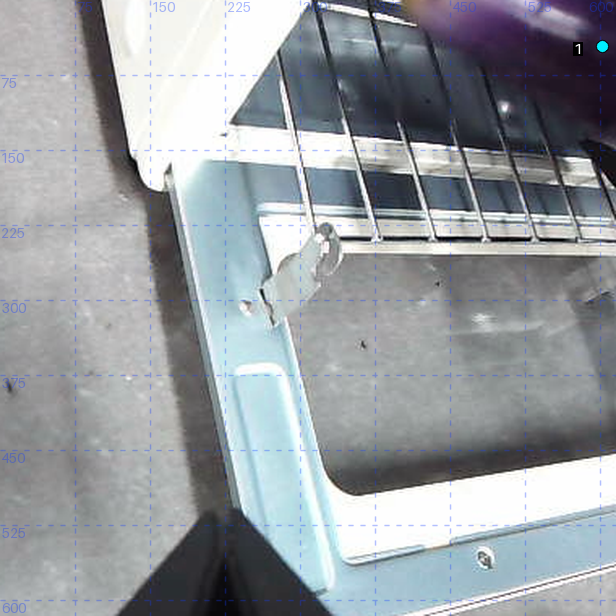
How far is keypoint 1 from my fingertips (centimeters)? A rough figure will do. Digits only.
21
